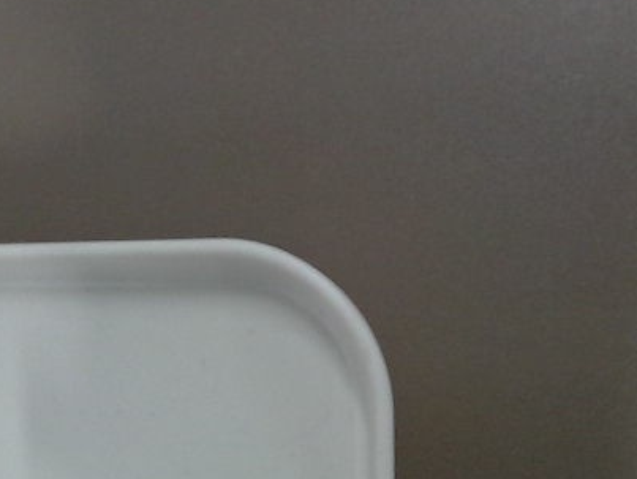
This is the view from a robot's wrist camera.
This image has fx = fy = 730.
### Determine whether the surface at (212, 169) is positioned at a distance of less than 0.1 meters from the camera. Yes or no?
no

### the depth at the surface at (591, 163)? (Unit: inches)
8.3 inches

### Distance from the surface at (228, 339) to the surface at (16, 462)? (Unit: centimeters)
6.6 centimeters

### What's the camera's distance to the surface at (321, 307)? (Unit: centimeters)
19.8 centimeters

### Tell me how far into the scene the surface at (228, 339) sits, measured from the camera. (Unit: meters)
0.194 meters

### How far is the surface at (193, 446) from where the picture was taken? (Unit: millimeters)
191 millimeters

